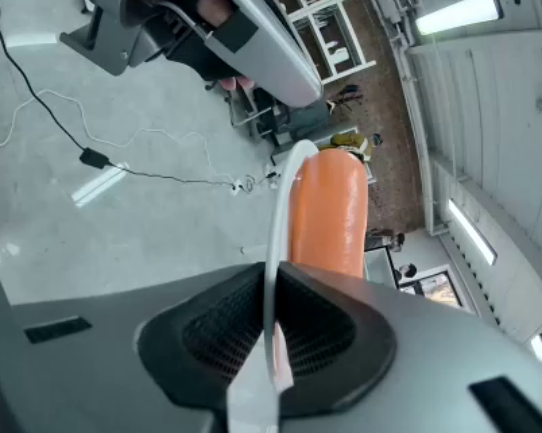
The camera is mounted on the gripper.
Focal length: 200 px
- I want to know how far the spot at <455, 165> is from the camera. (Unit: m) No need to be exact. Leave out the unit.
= 2.2
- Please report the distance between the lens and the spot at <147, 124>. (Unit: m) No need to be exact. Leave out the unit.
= 1.2
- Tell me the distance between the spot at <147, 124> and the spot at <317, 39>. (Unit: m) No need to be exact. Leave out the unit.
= 2.5
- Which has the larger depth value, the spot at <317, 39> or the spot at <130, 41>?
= spot at <317, 39>
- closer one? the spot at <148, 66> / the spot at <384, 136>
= spot at <148, 66>
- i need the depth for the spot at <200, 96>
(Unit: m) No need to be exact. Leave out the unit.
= 1.8
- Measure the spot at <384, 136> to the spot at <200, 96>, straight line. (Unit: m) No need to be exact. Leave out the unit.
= 3.1
